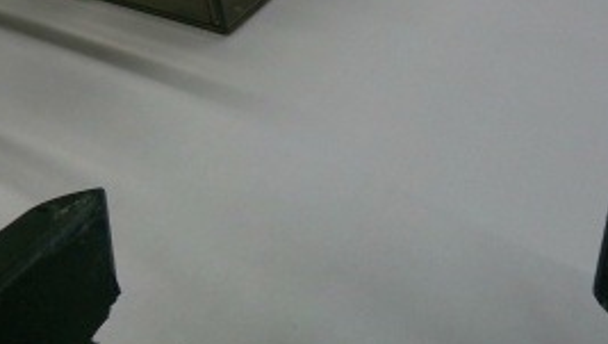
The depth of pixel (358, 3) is 9.4 inches.
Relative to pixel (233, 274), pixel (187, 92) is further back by 2.4 inches.
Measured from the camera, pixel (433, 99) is 7.5 inches away.
